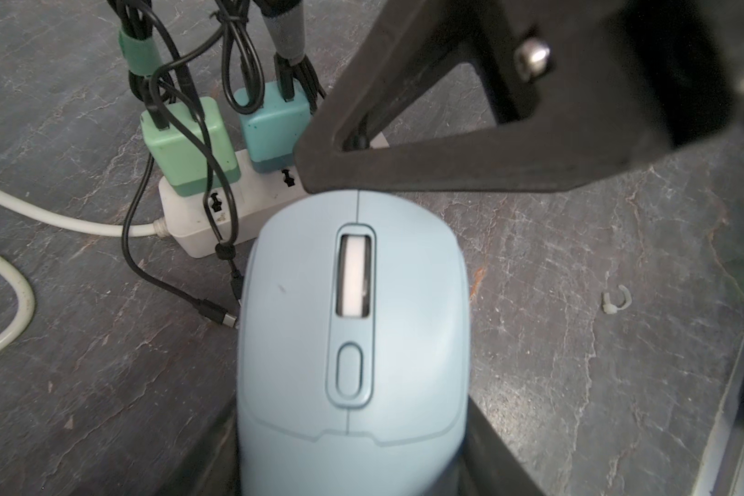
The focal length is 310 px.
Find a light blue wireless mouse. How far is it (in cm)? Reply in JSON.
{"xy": [354, 370], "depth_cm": 6.8}
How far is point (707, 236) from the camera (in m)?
0.252
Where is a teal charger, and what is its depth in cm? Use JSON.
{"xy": [272, 127], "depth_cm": 17.5}
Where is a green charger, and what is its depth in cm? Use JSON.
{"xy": [180, 160], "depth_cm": 16.9}
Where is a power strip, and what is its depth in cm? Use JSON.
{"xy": [263, 191], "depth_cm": 20.3}
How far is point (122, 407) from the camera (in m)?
0.173
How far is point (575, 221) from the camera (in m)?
0.248
